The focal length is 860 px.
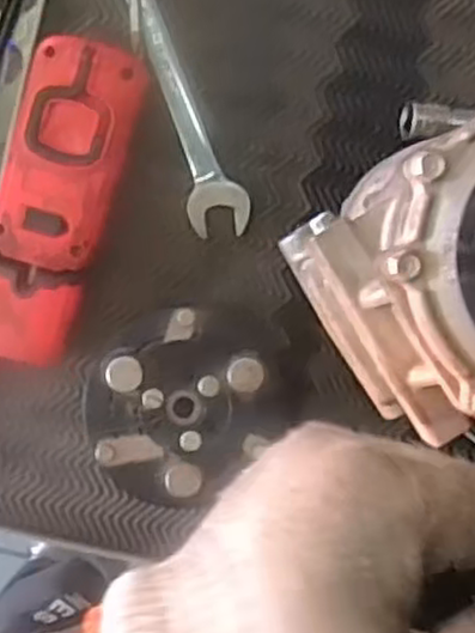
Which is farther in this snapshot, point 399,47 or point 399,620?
point 399,47

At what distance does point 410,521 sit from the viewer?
0.748 ft

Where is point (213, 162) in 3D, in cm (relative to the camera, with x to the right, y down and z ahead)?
(-1.3, -8.2, 45.5)

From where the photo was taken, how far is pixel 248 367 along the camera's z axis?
43.8cm

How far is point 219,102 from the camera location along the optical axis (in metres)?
0.45

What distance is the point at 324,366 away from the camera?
470 millimetres

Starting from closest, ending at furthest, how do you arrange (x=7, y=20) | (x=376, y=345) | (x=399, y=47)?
(x=376, y=345), (x=399, y=47), (x=7, y=20)

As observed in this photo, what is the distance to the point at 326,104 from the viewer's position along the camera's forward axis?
45.9 cm

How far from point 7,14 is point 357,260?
0.974ft

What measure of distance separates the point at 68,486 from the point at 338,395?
0.15m

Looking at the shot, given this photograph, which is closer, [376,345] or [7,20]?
[376,345]

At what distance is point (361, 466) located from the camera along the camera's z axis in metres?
0.23

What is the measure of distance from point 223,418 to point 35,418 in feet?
0.33

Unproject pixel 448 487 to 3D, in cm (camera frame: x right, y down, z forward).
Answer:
(5.6, 4.6, 23.5)

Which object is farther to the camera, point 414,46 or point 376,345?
point 414,46

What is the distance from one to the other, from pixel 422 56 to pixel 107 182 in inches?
7.28

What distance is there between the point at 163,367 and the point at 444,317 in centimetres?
17.1

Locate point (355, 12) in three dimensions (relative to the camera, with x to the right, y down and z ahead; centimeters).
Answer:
(6.2, -16.1, 45.2)

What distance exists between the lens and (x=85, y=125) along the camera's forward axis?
0.42 meters

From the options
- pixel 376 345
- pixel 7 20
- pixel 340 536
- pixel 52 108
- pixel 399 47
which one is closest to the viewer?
pixel 340 536

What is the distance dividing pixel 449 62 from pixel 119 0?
0.590ft

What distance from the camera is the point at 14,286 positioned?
0.42m

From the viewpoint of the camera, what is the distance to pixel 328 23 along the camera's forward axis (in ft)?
1.48
